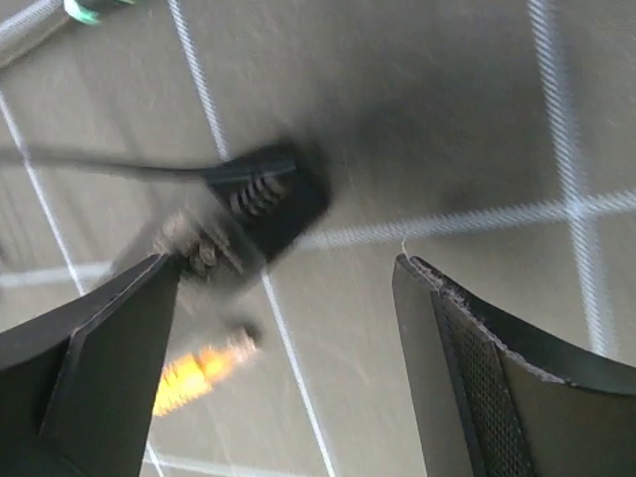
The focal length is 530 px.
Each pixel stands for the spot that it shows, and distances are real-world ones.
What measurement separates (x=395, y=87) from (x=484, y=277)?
6.1 centimetres

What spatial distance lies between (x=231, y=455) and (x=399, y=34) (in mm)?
199

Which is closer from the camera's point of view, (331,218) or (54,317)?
(54,317)

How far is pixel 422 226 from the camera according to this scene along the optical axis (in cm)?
16.2

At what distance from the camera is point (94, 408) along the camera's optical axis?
93mm

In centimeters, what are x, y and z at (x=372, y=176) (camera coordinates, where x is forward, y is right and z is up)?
(16.3, 1.6, 1.9)

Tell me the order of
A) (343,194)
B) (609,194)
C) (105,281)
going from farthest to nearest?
(105,281) → (343,194) → (609,194)

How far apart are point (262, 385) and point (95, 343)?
0.136 metres

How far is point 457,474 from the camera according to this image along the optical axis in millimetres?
100

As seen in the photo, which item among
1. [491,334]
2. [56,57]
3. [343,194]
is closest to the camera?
[491,334]

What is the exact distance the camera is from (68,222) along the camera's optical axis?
23.8cm

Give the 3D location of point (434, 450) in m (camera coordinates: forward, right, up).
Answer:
(0.116, 0.025, -0.045)

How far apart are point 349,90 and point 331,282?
0.066 meters

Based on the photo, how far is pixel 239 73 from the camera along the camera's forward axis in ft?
0.554

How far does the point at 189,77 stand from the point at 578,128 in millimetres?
121

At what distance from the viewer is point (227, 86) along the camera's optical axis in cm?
17.3

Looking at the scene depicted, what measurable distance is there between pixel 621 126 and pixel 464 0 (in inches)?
1.93

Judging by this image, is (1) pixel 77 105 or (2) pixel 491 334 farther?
(1) pixel 77 105

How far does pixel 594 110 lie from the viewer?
13.0cm

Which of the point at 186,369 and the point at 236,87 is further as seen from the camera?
the point at 186,369

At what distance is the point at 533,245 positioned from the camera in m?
0.150

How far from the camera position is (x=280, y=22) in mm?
156

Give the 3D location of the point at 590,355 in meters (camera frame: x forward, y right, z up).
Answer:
(0.087, 0.043, -0.019)
